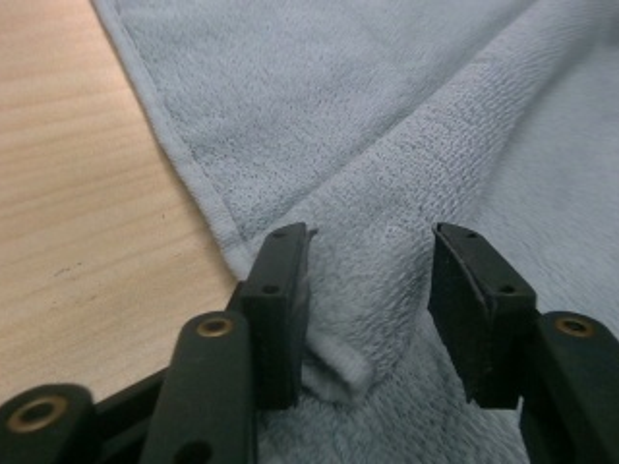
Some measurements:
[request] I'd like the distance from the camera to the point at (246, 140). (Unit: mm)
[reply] ~138 mm
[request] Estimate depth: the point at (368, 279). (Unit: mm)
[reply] ~98 mm
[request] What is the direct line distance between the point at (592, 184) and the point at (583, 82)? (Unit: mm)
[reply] ~69 mm
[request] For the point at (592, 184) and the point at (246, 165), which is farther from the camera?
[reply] The point at (592, 184)
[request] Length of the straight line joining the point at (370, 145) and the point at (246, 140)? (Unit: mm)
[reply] ~43 mm
